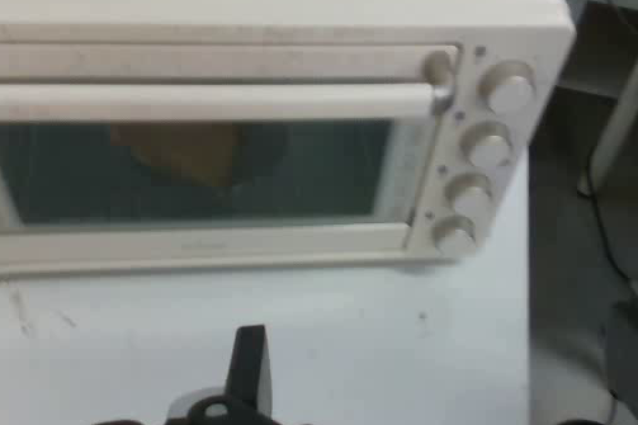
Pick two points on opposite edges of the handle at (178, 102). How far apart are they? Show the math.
Real size ≈ 2.3 cm
Edges: (178, 86), (178, 120)
Size in pixels = 120 − 86 = 34 px
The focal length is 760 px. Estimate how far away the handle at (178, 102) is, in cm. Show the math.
Depth = focal length × real size ÷ size in pixels = 760 × 2.3 ÷ 34 = 51.4 cm
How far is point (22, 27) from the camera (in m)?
0.52
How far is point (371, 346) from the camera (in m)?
0.76
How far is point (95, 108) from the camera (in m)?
0.51
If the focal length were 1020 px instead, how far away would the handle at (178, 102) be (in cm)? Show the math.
Depth = focal length × real size ÷ size in pixels = 1020 × 2.3 ÷ 34 = 69.0 cm
